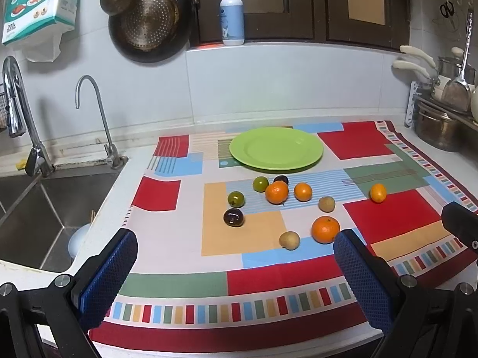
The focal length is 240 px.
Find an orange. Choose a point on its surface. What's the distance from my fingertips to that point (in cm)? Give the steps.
Where the fingertips would meet: at (235, 224), depth ≈ 13.1 cm
Orange: at (276, 193), depth ≈ 38.0 cm
Ahead = object depth - fingertip depth = 38.0 - 13.1 = 24.9 cm
Right of the fingertips ≈ 6.6 cm
Down from the fingertips ≈ 1.4 cm
Straight-line distance = sqrt(ahead^2 + right^2 + down^2) = sqrt(24.9^2 + 6.6^2 + 1.4^2) = 25.8 cm
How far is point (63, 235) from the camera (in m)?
0.600
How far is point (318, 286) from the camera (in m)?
0.251
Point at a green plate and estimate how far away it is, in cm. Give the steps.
Location: (276, 149)
Edges: (229, 148), (322, 148)
Apparent size = 322 - 229 = 93 px
True size ≈ 21.6 cm
Depth = focal length * true size / apparent size = 240 * 21.6 / 93 = 55.7 cm
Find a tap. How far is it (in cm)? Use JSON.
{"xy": [36, 157], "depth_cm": 51.3}
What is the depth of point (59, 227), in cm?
61.0
